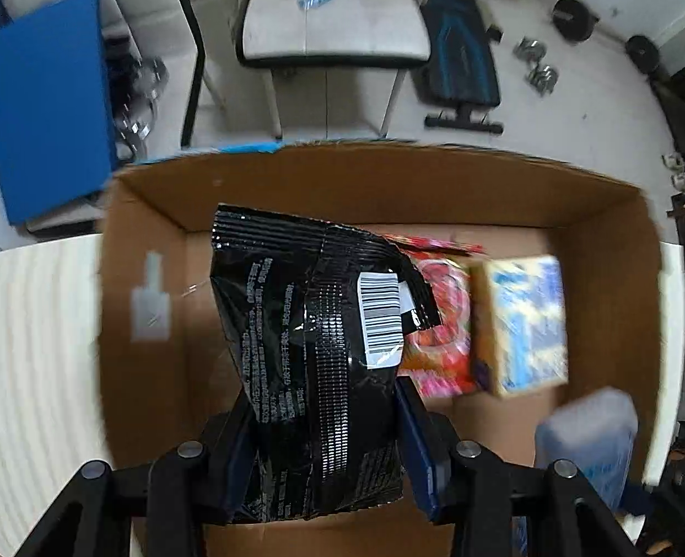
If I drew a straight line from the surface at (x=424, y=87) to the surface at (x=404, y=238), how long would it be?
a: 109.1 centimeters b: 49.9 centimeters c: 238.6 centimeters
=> a
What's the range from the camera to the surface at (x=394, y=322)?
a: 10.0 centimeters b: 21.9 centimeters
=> a
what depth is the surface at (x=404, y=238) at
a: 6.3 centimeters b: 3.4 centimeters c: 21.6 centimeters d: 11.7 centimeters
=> c
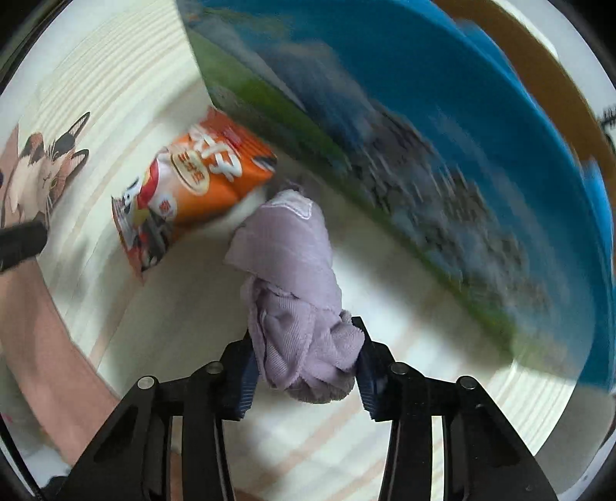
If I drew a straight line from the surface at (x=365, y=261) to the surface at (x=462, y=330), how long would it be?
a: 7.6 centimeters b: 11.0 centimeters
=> a
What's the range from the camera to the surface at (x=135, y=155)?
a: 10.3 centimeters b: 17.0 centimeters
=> a
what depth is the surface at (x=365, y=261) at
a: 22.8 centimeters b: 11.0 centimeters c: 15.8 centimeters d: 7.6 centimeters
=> b
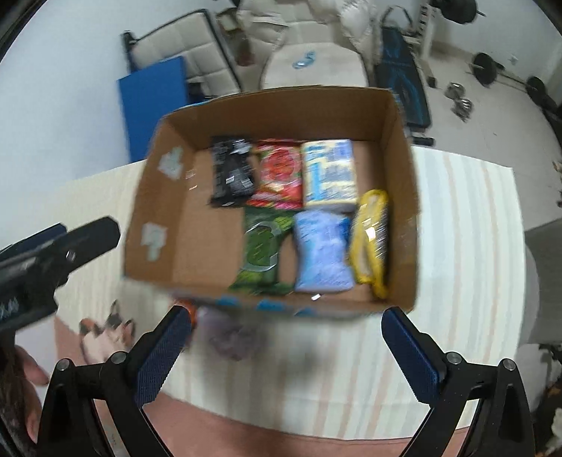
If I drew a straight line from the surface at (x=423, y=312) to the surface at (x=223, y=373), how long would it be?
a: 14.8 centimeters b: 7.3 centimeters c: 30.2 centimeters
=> c
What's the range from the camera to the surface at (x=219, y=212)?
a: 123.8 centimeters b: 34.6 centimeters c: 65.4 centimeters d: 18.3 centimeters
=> b
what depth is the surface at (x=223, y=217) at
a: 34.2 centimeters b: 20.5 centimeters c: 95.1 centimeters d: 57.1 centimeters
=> a
